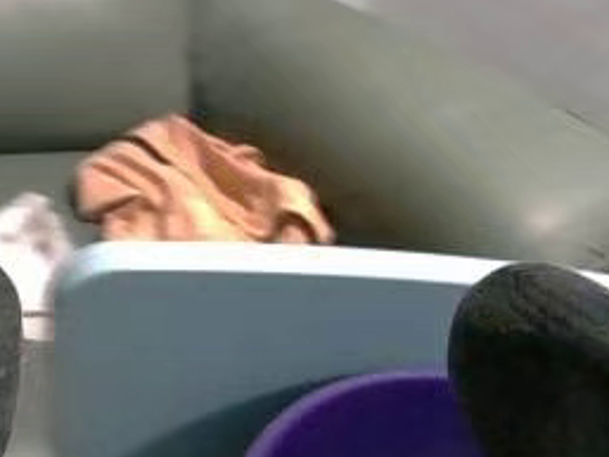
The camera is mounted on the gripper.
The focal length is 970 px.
I need to know if the spot at pixel column 465, row 103 is closer than 200 centimetres to the camera. Answer: Yes
the depth at the spot at pixel column 297, row 410? Roughly is fine. Answer in a sentence. Answer: In camera coordinates, the spot at pixel column 297, row 410 has a depth of 46 centimetres.
In this photo, does the spot at pixel column 31, row 112 lie less than 70 centimetres from the point the shot was taken from? Answer: No
How far from the camera would you say the spot at pixel column 607, row 252 is? Roughly is fine. Answer in a sentence. Answer: The spot at pixel column 607, row 252 appears at a camera distance of 86 centimetres.
Depth of the spot at pixel column 88, row 228 from the viewer? Roughly is fine. Answer in a sentence. Answer: The depth of the spot at pixel column 88, row 228 is 86 centimetres.
